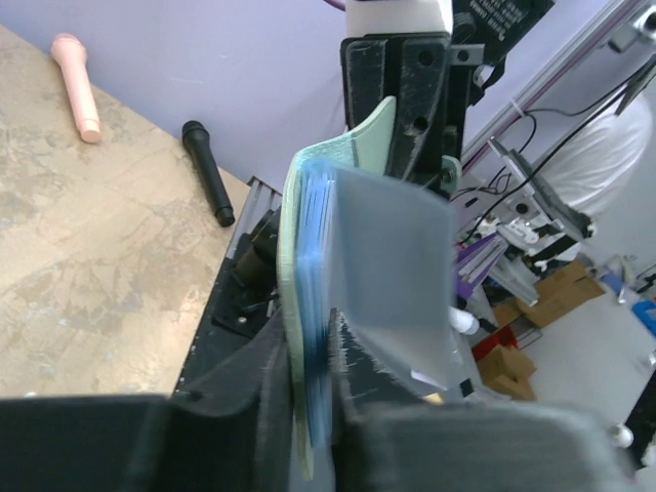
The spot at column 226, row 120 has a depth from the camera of 740 mm.
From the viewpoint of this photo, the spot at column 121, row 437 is 30 mm away.
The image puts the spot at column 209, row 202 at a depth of 654 mm.
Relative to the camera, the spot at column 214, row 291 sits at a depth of 533 mm.
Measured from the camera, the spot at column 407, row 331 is 175 mm away.
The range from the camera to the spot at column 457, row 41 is 263 mm.
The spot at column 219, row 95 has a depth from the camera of 714 mm.
